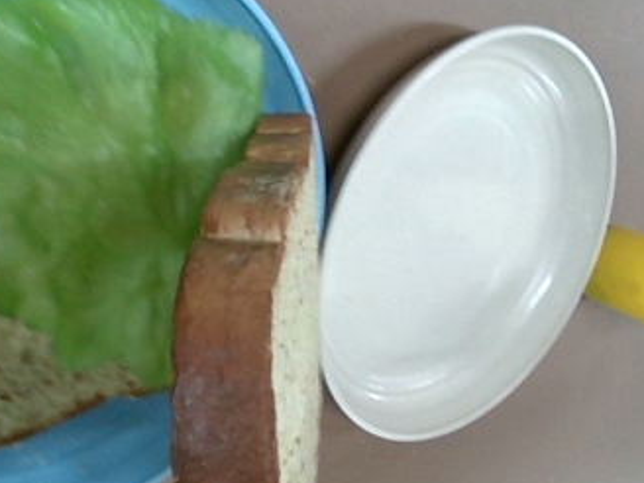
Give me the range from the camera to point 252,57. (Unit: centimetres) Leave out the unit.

15.3

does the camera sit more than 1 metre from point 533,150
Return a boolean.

False

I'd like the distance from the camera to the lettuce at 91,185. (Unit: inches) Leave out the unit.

5.6

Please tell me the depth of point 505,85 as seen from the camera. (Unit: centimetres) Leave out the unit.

35.4

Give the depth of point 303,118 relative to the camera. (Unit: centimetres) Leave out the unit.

16.3

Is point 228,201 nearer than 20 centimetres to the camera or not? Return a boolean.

True

